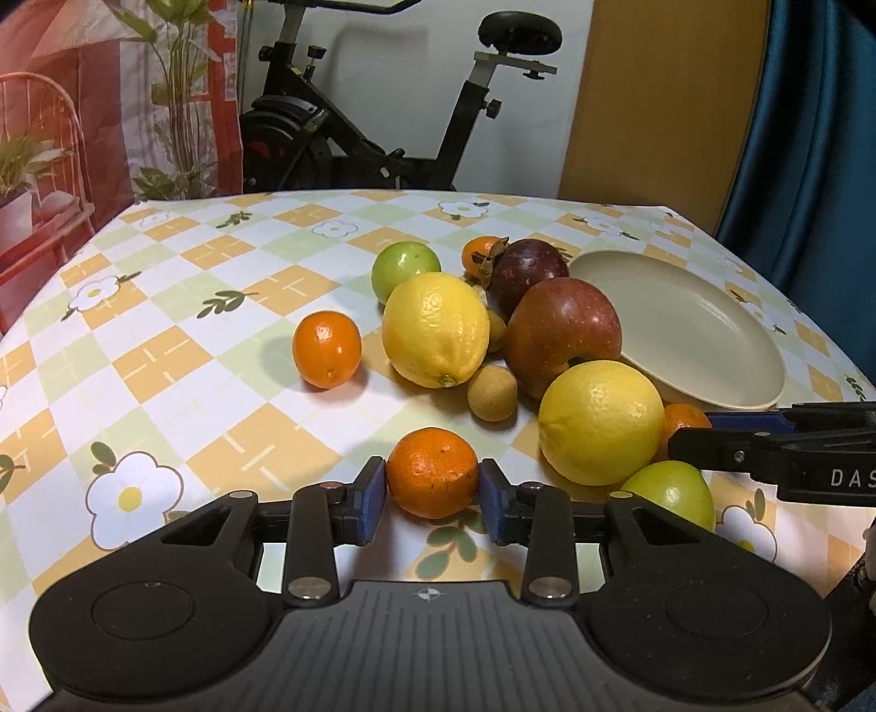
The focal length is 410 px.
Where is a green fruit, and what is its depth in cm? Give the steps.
Pixel: (403, 260)
Edges: (372, 284), (430, 249)
Size in the image = √((430 - 372)² + (284 - 249)²) = 68 px
True size ≈ 4.4 cm
Distance = focal length × true size / size in the image = 410 × 4.4 / 68 = 26.5 cm
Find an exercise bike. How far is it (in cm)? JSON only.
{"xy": [287, 129], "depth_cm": 97.7}
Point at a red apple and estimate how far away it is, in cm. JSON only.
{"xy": [564, 320], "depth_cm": 18.6}
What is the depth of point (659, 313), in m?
0.303
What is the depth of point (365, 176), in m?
1.059
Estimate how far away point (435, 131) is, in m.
1.175
